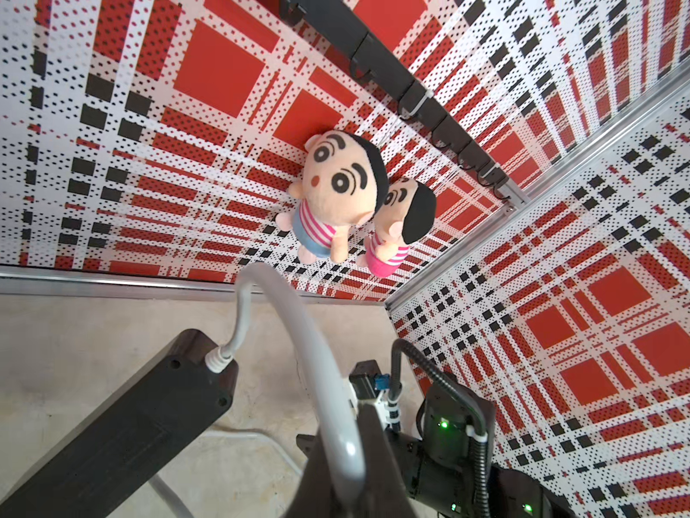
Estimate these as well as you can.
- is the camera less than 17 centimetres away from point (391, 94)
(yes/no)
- no
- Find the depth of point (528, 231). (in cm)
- 70.6 centimetres
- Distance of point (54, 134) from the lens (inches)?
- 11.9 inches
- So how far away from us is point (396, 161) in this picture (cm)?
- 49.0 centimetres
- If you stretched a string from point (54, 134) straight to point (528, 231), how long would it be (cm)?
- 85.4 centimetres
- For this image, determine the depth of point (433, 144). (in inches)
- 19.0 inches
